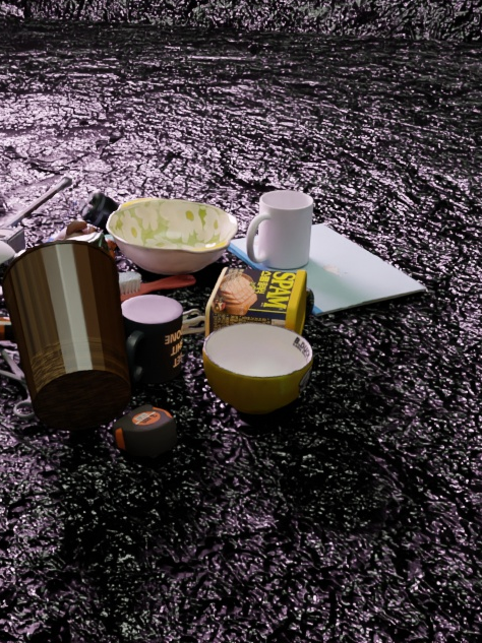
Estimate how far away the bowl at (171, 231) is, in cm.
134.7
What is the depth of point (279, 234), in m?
1.273
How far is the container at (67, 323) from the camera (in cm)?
98.9
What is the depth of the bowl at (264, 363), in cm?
100.6
